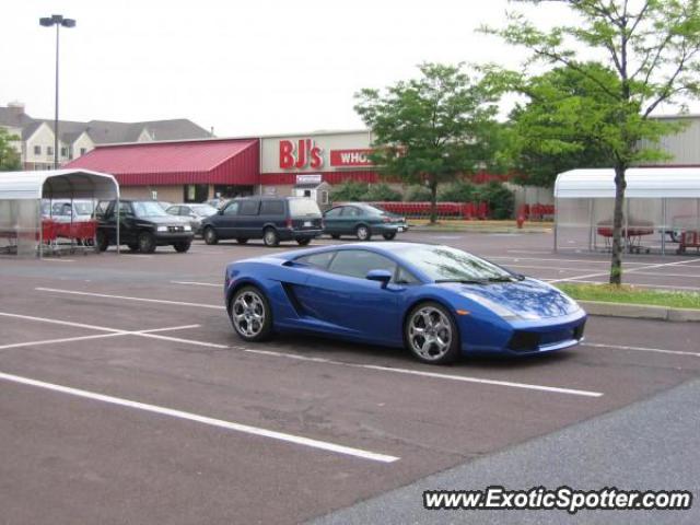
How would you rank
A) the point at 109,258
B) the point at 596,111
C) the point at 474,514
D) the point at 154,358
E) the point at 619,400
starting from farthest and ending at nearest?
the point at 109,258
the point at 596,111
the point at 154,358
the point at 619,400
the point at 474,514

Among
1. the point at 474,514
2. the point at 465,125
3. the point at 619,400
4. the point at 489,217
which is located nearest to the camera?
the point at 474,514

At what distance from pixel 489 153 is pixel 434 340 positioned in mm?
36242

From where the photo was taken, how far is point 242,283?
10.3m

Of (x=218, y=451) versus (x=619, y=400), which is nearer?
(x=218, y=451)

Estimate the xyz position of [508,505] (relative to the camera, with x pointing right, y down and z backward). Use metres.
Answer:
(0.87, 1.34, -4.77)

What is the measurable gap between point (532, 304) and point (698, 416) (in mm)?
2340

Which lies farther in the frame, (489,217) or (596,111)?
(489,217)

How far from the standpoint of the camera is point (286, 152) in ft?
197

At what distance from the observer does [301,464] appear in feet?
18.2

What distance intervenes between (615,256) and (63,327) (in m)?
8.85

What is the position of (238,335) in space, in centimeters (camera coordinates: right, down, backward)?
(-133, 87, -1041)

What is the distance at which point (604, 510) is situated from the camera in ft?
15.4

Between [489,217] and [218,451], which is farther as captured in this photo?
[489,217]

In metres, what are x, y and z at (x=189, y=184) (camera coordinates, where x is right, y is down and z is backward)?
(-11.18, -5.46, -60.69)

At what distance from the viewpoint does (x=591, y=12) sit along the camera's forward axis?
46.1 feet

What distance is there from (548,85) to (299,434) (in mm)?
9799

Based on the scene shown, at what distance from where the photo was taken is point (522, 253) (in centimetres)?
2708

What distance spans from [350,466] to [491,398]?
218 cm

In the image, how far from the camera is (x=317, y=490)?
16.5 feet

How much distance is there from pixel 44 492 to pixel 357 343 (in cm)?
536

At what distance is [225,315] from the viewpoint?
12523 millimetres

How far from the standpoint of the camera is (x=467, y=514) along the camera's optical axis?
15.3 feet
